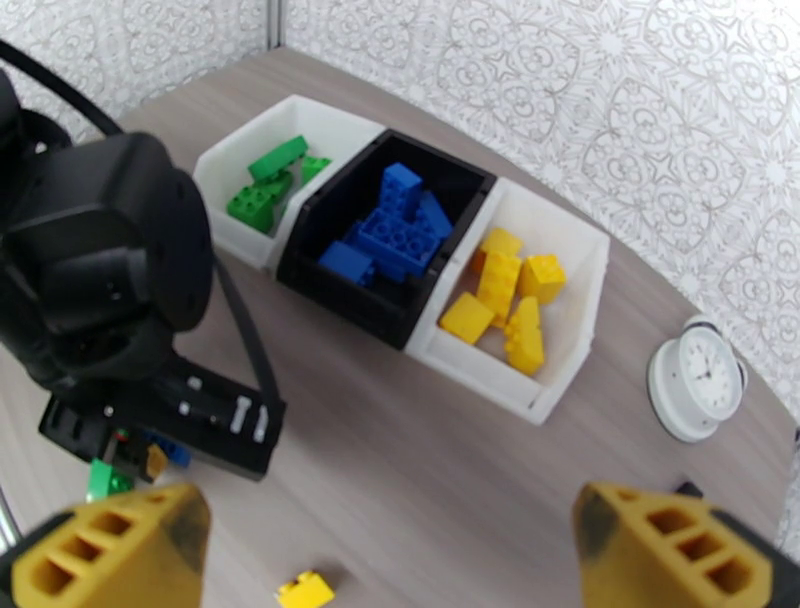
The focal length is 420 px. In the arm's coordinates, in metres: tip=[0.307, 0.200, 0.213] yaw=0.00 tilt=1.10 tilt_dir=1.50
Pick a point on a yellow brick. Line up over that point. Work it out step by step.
Yellow brick: pixel (305, 590)
Going straight down, the gripper lands at: (363, 548)
Error right in the picture ≈ -0.038 m
Error up in the picture ≈ -0.033 m
Picture right, in the arm's axes = (cos(yaw), sin(yaw)) = (cos(0.00), sin(0.00)) = (1.000, 0.000)
Picture up, in the arm's axes = (-sin(yaw), cos(yaw)) = (0.000, 1.000)
Move = error right × picture right + error up × picture up = -0.038 × (1.000, 0.000) + (-0.033) × (0.000, 1.000) = (-0.038, -0.033) m
New position = tip + move = (0.307, 0.200) + (-0.038, -0.033) = (0.269, 0.167) m
Distance to move = √((-0.038)² + (-0.033)²) = 0.050 m
Lined up before moving (within 0.02 m)? 0.050 ≥ 0.02, so no
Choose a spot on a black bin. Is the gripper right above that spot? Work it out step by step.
Black bin: pixel (345, 295)
Going straight down, the gripper lands at: (363, 548)
Error right in the picture ≈ -0.021 m
Error up in the picture ≈ 0.181 m
Picture right, in the arm's axes = (cos(yaw), sin(yaw)) = (cos(0.00), sin(0.00)) = (1.000, 0.000)
Picture up, in the arm's axes = (-sin(yaw), cos(yaw)) = (0.000, 1.000)
Move = error right × picture right + error up × picture up = -0.021 × (1.000, 0.000) + 0.181 × (0.000, 1.000) = (-0.021, 0.181) m
New position = tip + move = (0.307, 0.200) + (-0.021, 0.181) = (0.286, 0.381) m
Distance to move = √((-0.021)² + 0.181²) = 0.182 m
Lined up (within 0.02 m)? 0.182 ≥ 0.02, so no
